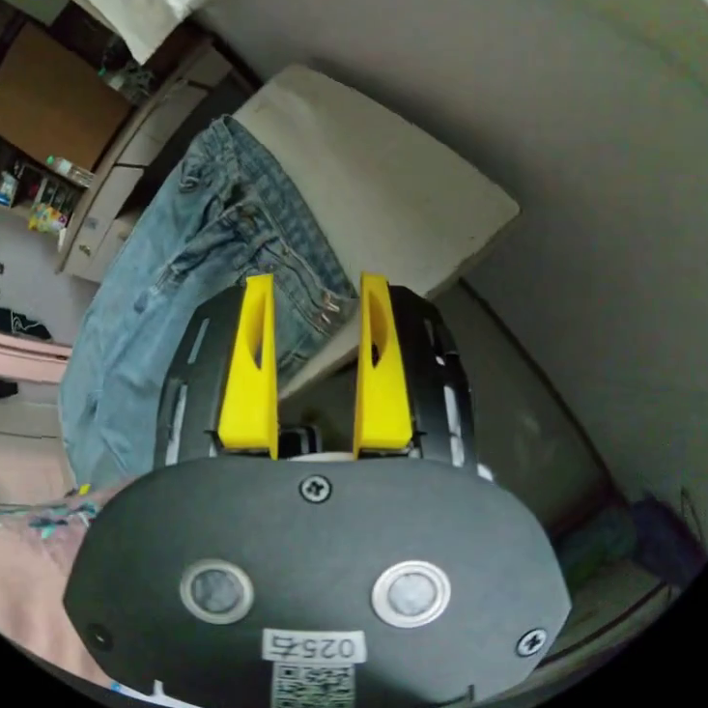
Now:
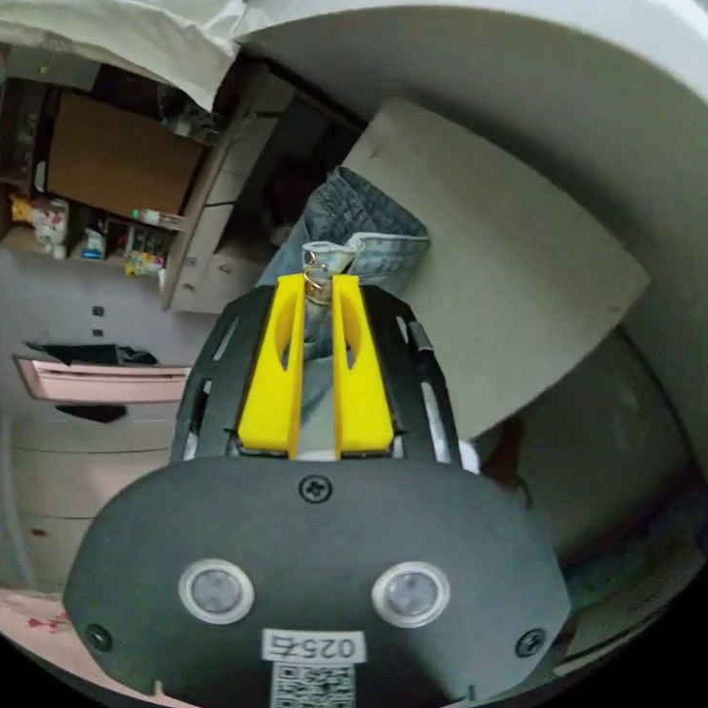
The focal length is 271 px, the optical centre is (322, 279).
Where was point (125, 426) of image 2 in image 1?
[16, 406]
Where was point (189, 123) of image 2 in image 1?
[124, 78]
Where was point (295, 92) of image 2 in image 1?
[230, 70]
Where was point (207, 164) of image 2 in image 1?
[129, 123]
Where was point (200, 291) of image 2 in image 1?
[95, 257]
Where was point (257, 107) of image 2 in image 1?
[190, 76]
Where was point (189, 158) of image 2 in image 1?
[115, 114]
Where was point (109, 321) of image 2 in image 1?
[7, 280]
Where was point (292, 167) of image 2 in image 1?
hidden
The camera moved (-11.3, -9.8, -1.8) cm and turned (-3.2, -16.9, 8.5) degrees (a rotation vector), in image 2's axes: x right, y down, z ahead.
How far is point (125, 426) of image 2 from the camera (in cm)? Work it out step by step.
Match in image 1: (16, 406)
Lens distortion: too large to triangulate
Depth ≈ 256.0 cm
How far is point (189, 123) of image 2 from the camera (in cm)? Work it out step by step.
Match in image 1: (124, 78)
Lens distortion: too large to triangulate
Depth ≈ 87.2 cm
